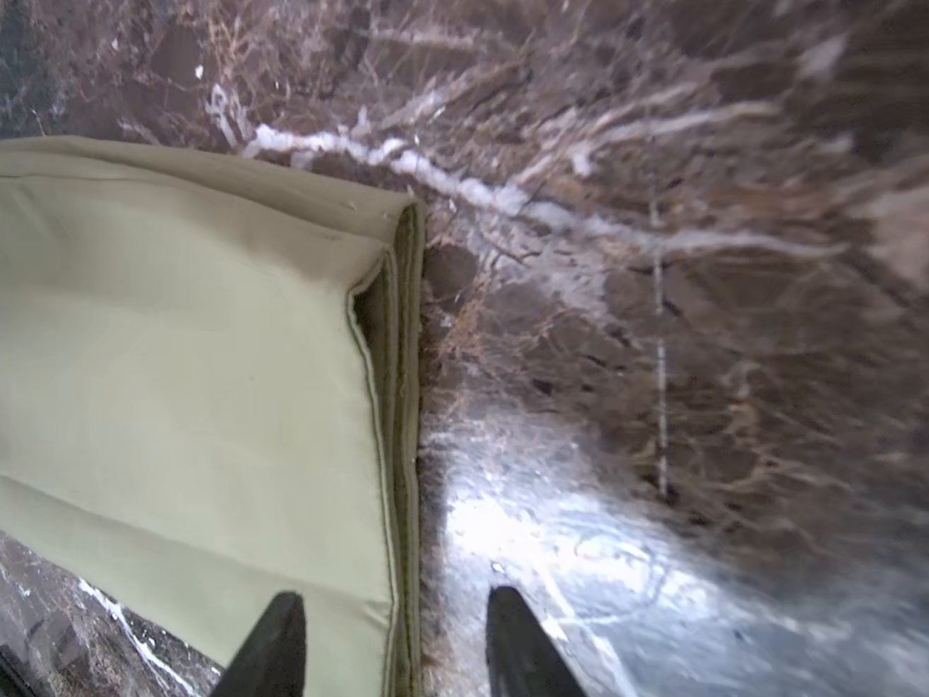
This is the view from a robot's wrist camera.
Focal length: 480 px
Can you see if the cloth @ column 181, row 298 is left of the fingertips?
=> yes
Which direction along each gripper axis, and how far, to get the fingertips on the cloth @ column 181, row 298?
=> left 0.072m, up 0.027m, forward 0.091m
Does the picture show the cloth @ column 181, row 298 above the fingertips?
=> yes
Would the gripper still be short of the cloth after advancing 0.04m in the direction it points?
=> yes
